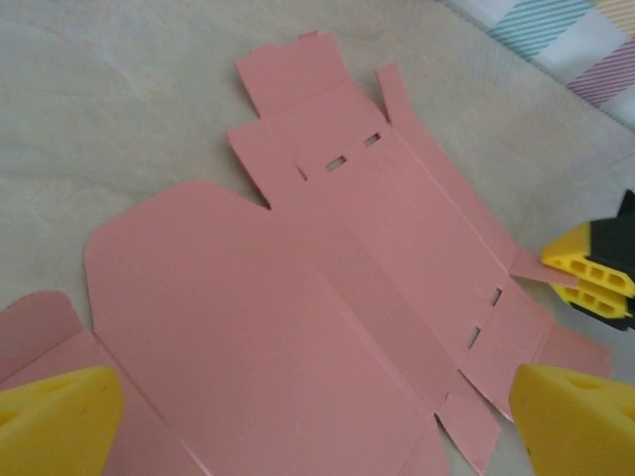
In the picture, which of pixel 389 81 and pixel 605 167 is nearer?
pixel 389 81

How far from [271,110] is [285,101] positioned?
0.014 metres

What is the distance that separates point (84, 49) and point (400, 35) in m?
0.282

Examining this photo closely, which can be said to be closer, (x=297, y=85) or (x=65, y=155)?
(x=65, y=155)

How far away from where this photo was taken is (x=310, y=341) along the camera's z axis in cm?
19.5

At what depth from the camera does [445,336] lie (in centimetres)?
24.1

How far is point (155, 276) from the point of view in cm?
17.3

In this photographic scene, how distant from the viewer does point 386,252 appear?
245 millimetres

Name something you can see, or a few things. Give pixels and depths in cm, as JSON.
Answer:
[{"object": "card", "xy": [316, 421], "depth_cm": 18.2}]

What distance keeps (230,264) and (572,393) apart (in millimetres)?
149

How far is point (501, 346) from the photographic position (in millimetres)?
262

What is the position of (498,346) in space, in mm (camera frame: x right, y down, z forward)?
(126, 72, 261)

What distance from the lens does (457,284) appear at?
265 millimetres

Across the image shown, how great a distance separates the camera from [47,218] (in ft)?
0.525

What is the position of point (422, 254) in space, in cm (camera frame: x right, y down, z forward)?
(7.4, 1.0, 26.0)

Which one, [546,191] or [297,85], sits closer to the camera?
[297,85]

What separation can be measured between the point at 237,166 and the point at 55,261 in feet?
0.331

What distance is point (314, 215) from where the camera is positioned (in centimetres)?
22.6
